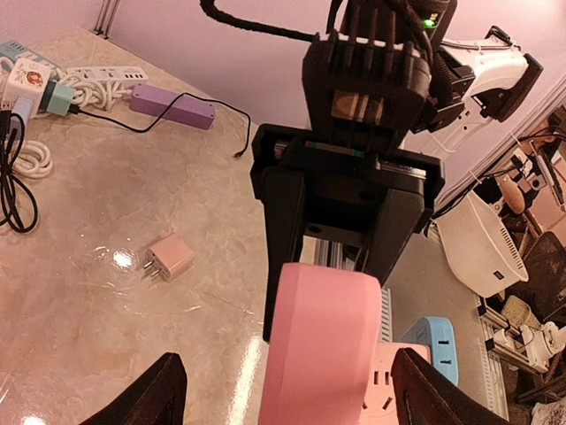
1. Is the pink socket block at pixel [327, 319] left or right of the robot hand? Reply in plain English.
To line up with the pink socket block at pixel [327, 319], the gripper must shift right.
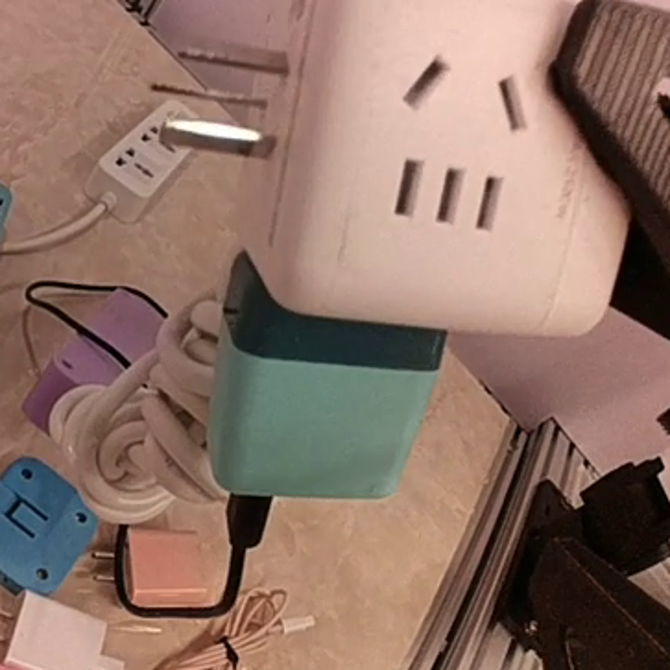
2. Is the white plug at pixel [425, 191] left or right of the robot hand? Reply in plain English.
To line up with the white plug at pixel [425, 191], the gripper must shift right.
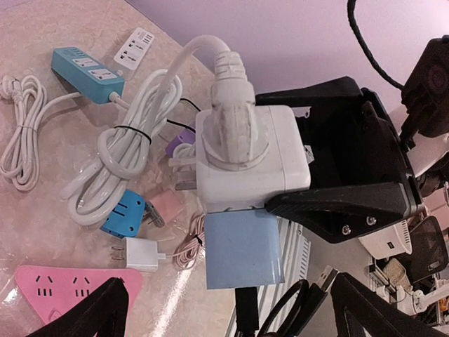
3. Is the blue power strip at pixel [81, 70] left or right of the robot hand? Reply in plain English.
To line up with the blue power strip at pixel [81, 70], the gripper must shift left.
